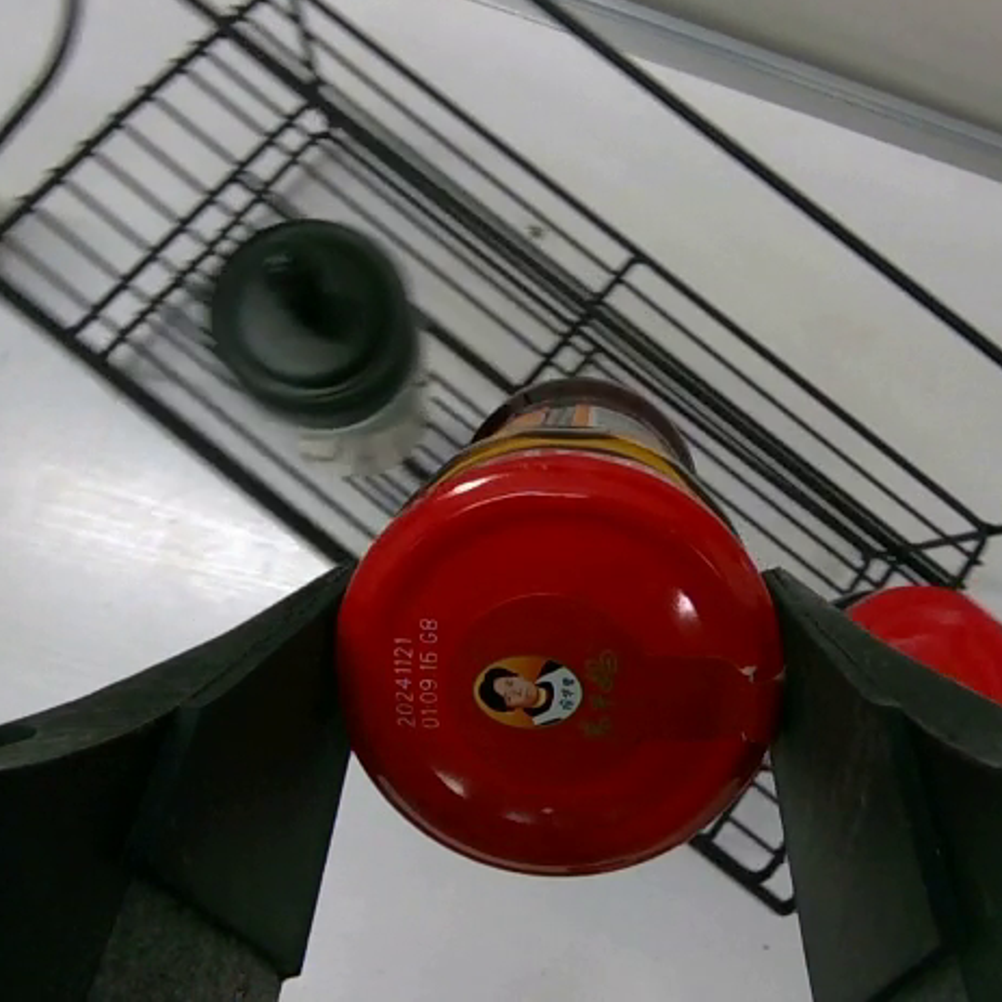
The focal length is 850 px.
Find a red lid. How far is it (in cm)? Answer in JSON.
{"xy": [563, 661], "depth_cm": 11.8}
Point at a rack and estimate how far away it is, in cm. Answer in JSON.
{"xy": [284, 115], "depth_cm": 52.4}
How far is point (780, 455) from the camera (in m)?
0.53
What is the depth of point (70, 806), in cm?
6.2
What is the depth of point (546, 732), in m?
0.12
